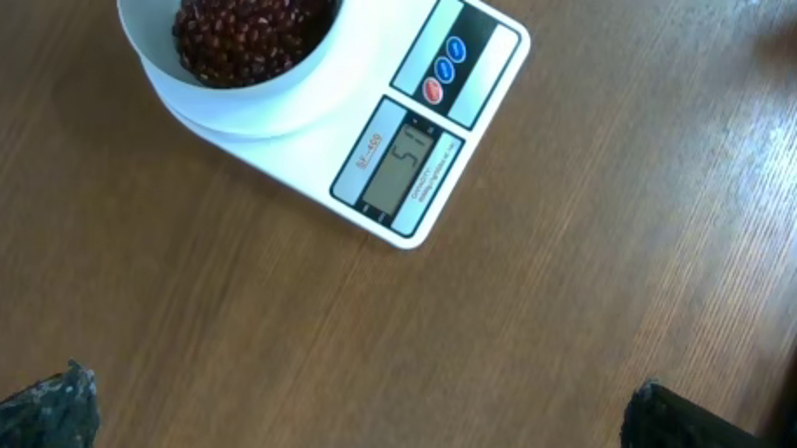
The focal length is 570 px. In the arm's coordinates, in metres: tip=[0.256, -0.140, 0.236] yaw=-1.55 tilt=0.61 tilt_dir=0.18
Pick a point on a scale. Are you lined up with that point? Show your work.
Scale: at (473, 61)
Where the gripper would land if it went straight down: (411, 328)
Offset right in the picture ≈ 0.037 m
Offset up in the picture ≈ 0.157 m
Picture right, in the arm's axes = (cos(yaw), sin(yaw)) = (cos(-1.55), sin(-1.55)) = (0.021, -1.000)
Picture up, in the arm's axes = (-sin(yaw), cos(yaw)) = (1.000, 0.021)
Move = offset right * picture right + offset up * picture up = 0.037 * (0.021, -1.000) + 0.157 * (1.000, 0.021) = (0.158, -0.034) m
New position = tip + move = (0.256, -0.140) + (0.158, -0.034) = (0.414, -0.174) m
Distance to move = sqrt(0.158^2 + (-0.034)^2) = 0.162 m
Lined up (within 0.02 m)? 0.162 >= 0.02, so no
